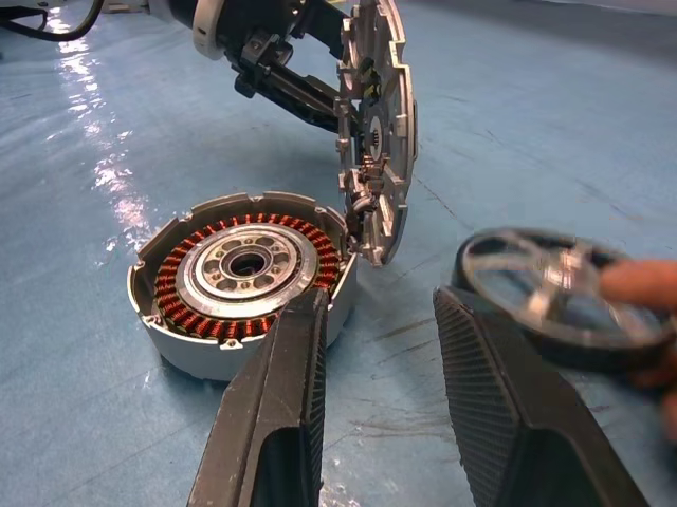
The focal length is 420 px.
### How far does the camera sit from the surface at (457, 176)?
~27.2 cm.

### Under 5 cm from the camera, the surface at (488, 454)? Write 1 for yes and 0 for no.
0

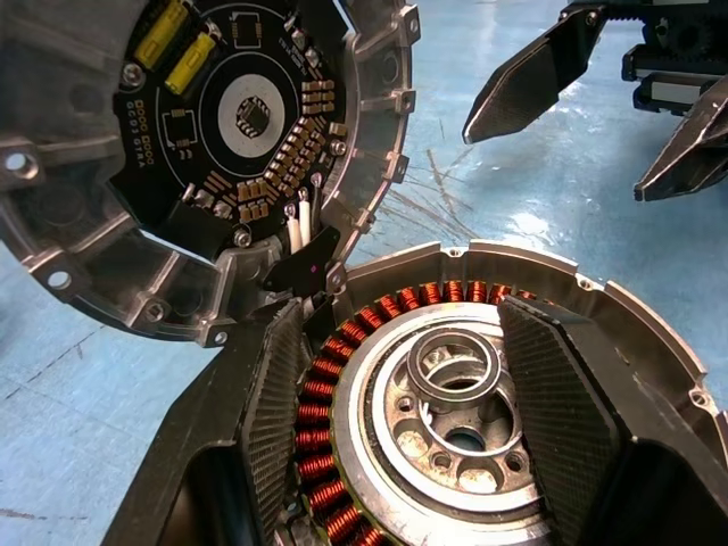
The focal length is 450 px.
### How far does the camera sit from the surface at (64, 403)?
~13.5 cm.

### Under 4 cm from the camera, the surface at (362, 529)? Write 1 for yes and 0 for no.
0

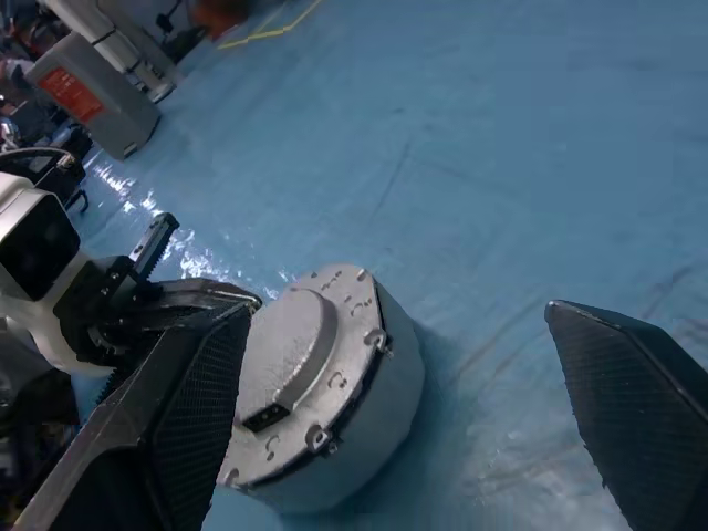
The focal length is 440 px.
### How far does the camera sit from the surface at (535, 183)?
~20.2 cm.

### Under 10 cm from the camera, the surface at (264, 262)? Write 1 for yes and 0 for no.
0

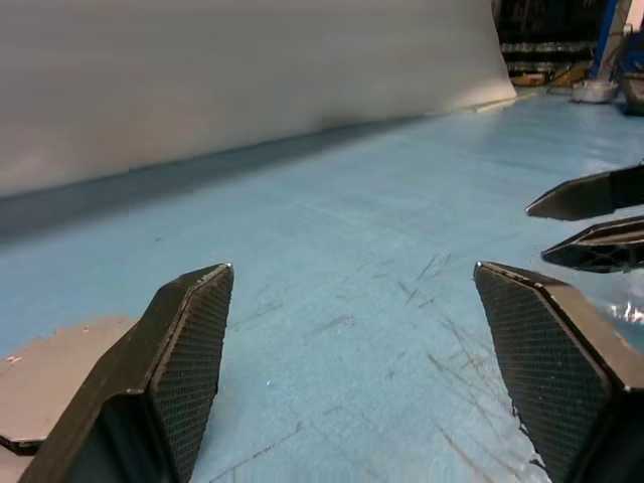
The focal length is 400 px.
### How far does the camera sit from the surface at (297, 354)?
~22.0 cm.

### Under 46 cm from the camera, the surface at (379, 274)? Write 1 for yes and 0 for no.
1

